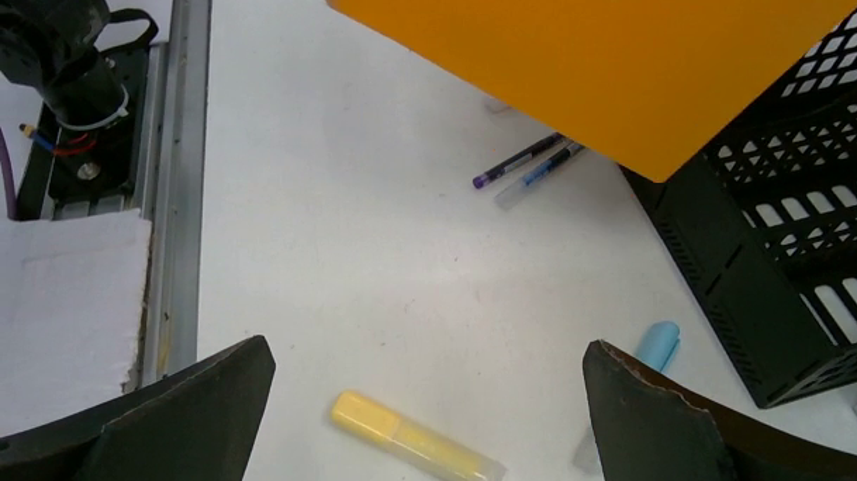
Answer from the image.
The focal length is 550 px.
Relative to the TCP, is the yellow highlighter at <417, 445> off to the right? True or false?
False

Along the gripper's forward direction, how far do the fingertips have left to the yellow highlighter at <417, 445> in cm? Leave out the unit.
6.2

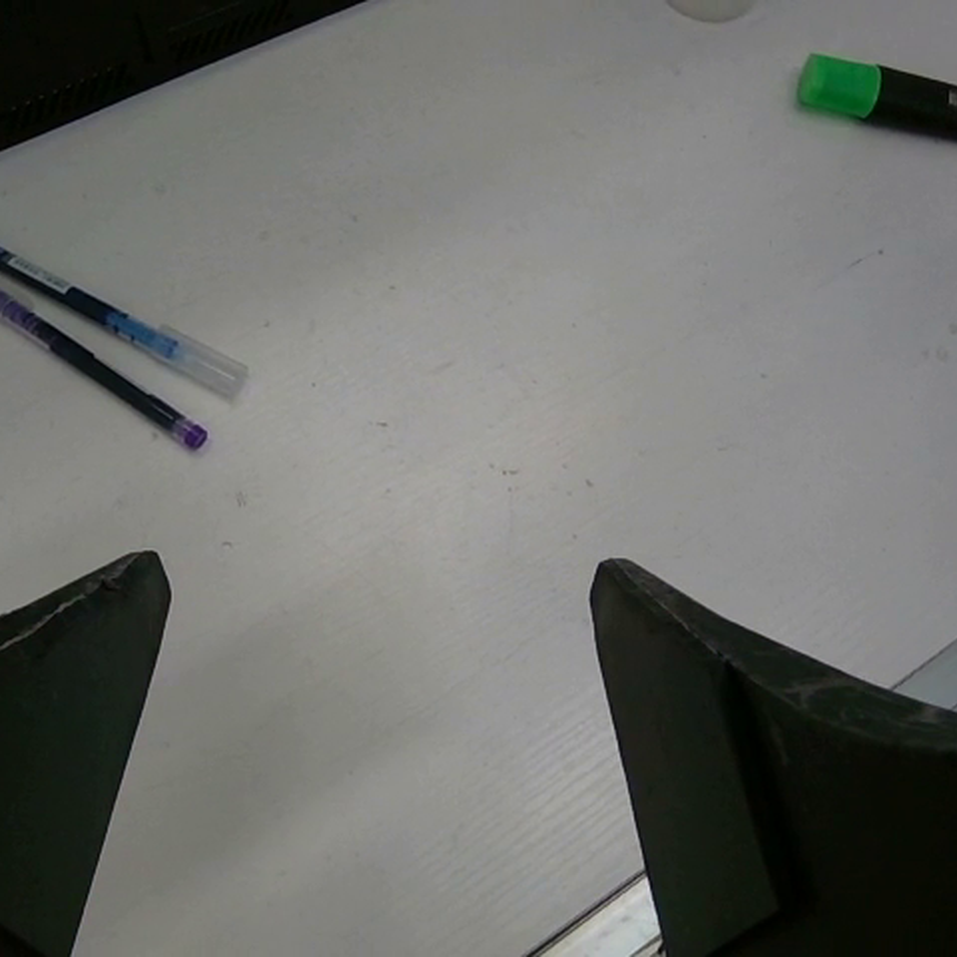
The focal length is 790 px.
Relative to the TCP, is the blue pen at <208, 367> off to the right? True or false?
False

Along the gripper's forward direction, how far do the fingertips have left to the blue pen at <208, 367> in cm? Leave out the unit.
16.5

